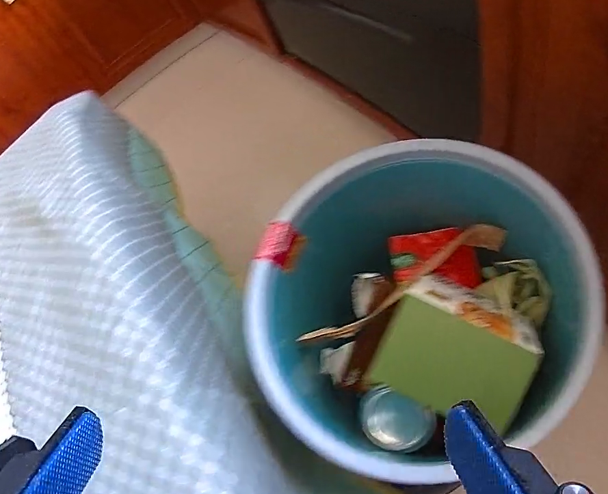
<question>Kindly provide the distance between the point at (534, 54) and the point at (336, 221). In centimeters, please.</question>
<answer>27.5</answer>
<question>Estimate how far from the lens the point at (132, 37) is. In centimeters, please.</question>
<answer>114.9</answer>
<question>camera to the point at (336, 221) distance pls
In centimeters, please.</question>
<answer>33.4</answer>
